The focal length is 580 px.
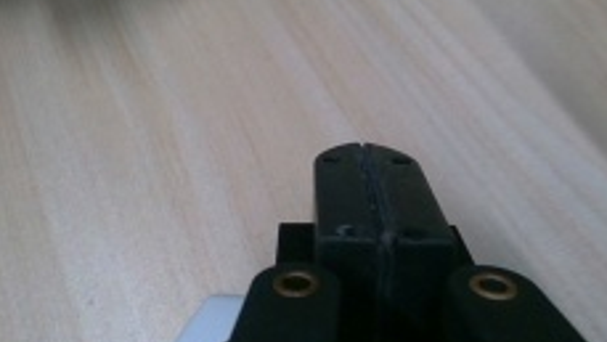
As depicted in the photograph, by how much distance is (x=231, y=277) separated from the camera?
139mm

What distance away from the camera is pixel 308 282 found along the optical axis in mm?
72

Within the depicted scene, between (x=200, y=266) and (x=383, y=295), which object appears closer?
(x=383, y=295)

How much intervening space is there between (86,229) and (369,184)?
0.09 meters

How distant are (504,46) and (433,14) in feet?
0.07

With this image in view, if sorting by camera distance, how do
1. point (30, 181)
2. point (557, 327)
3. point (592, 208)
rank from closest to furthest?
point (557, 327) < point (592, 208) < point (30, 181)

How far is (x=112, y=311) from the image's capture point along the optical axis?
14.1cm

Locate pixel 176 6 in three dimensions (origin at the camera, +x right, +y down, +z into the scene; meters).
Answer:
(-0.040, -0.051, 0.178)

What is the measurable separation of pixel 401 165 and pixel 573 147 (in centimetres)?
6.4

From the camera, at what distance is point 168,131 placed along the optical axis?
160 millimetres

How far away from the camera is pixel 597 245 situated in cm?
12.7

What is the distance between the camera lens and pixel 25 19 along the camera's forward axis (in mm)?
187

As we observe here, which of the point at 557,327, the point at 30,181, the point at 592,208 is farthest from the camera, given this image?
the point at 30,181

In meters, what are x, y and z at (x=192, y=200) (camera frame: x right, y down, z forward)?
(-0.029, 0.007, 0.150)

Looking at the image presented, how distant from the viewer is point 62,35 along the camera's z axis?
0.18 metres

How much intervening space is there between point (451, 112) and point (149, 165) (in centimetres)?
8.1

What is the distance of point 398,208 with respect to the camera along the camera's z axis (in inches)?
3.20

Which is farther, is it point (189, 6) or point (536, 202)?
point (189, 6)

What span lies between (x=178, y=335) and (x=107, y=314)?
0.03m

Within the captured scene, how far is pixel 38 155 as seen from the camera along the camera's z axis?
16.4cm

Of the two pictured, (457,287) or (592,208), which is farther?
(592,208)

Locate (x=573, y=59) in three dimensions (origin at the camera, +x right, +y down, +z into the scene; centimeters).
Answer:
(6.9, -2.9, 14.6)

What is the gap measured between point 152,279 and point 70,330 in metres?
0.02
